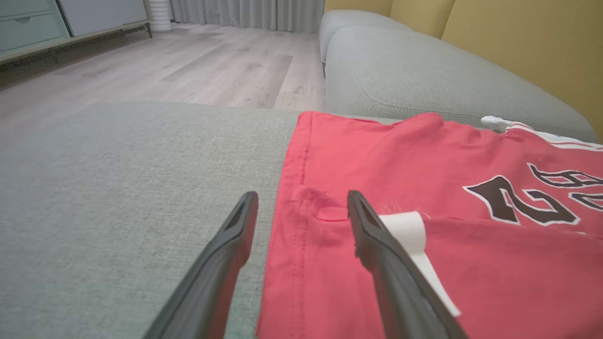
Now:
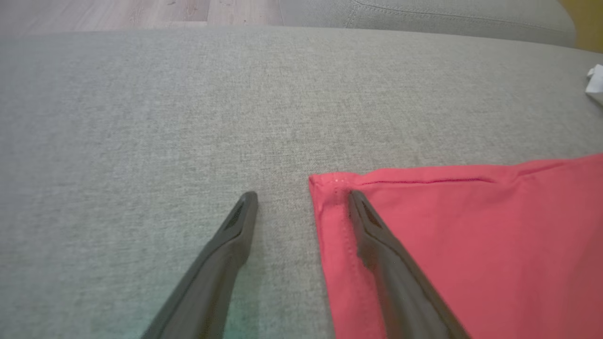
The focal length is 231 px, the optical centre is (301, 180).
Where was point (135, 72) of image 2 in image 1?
[215, 122]
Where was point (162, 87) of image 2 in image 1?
[228, 131]
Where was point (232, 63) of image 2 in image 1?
[274, 124]
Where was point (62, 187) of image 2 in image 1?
[155, 169]
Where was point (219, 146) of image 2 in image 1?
[251, 163]
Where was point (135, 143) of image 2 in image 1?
[203, 155]
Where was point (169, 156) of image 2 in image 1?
[220, 164]
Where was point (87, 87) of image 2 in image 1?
[185, 126]
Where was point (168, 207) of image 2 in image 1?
[210, 188]
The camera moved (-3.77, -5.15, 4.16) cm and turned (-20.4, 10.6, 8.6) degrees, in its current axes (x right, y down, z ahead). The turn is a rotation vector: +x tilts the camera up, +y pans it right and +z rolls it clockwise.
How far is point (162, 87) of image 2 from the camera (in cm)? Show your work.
Same point in image 1: (228, 131)
Lens distortion: small
Corrected for the turn = (228, 131) rotated by (20.4, -10.6, -8.6) degrees = (145, 43)
Parallax in y = 43 - 87 = -44 px
Pixels from centre = 43 - 180 = -137 px
Depth = (focal length * move down - pixels from centre * move ahead) / parallax = (231 * (-5.15) - (-137) * 4.16) / (-44) = (-1189.65 - (-569.92)) / (-44) = -619.73 / (-44) = 14.1 cm
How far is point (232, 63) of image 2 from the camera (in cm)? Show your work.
Same point in image 1: (274, 124)
Lens distortion: small
Corrected for the turn = (274, 124) rotated by (20.4, -10.6, -8.6) degrees = (203, 28)
Parallax in y = 28 - 63 = -35 px
Pixels from centre = 28 - 180 = -152 px
Depth = (focal length * move down - pixels from centre * move ahead) / parallax = (231 * (-5.15) - (-152) * 4.16) / (-35) = (-1189.65 - (-632.32)) / (-35) = -557.33 / (-35) = 15.9 cm
